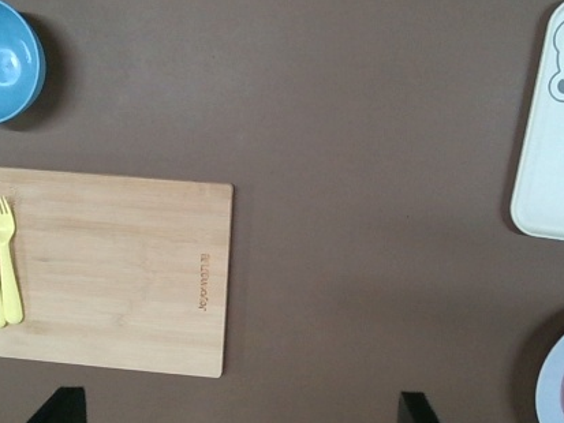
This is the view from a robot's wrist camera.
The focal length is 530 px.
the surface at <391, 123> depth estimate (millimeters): 610
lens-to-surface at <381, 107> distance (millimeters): 607
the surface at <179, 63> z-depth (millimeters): 607
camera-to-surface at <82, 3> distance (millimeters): 601
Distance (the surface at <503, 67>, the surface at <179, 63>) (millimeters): 366
